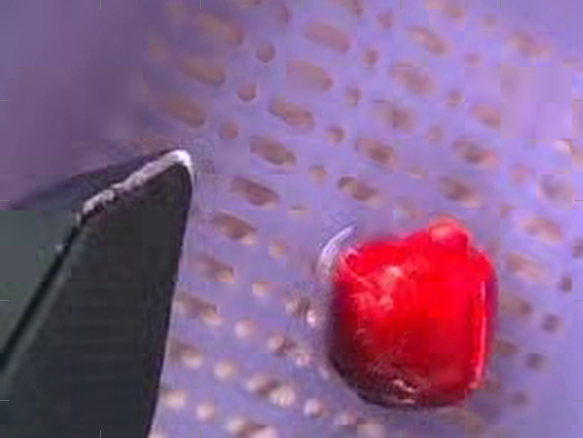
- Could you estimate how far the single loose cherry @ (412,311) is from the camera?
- Roughly 15.2 centimetres
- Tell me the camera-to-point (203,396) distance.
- Roughly 16.9 centimetres
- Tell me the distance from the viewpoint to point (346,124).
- Roughly 16.7 centimetres
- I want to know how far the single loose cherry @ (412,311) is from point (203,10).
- Roughly 6.7 centimetres
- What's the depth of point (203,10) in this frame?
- Roughly 16.4 centimetres
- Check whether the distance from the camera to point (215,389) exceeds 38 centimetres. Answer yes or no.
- No
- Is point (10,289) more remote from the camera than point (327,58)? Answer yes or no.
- No
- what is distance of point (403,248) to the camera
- Roughly 15.7 centimetres
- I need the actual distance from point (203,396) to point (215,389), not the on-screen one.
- Roughly 0.2 centimetres
